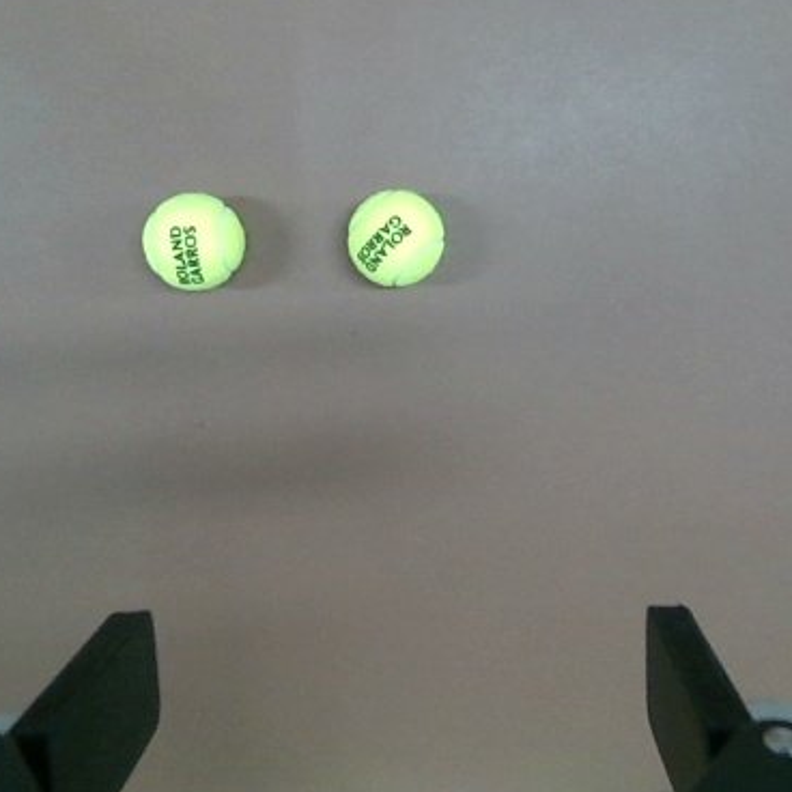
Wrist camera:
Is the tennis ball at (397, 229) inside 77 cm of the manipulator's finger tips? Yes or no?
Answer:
Yes.
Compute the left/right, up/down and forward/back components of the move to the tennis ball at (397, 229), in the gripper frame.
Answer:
Left by 2.6 cm, up by 7.4 cm, forward by 41.1 cm.
